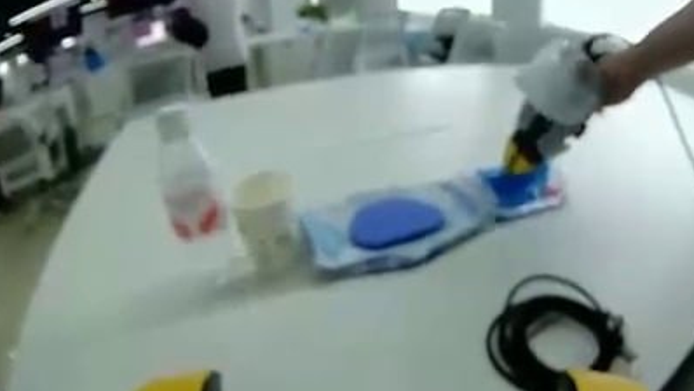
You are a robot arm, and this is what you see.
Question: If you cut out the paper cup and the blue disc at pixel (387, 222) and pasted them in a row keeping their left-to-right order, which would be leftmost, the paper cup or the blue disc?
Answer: the paper cup

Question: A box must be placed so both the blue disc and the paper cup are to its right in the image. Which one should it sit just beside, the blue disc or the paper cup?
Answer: the paper cup

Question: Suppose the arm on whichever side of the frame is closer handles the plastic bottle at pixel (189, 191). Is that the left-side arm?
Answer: yes

